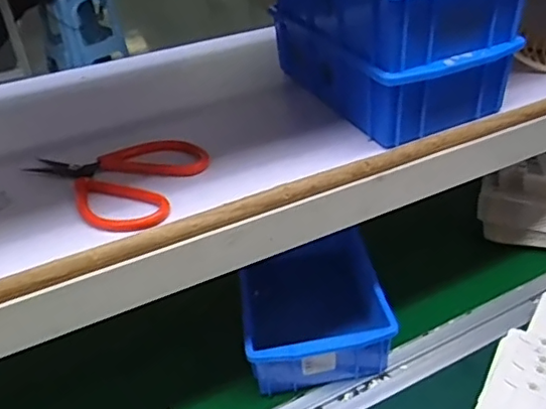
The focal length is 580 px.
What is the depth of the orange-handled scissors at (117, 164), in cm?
41.1
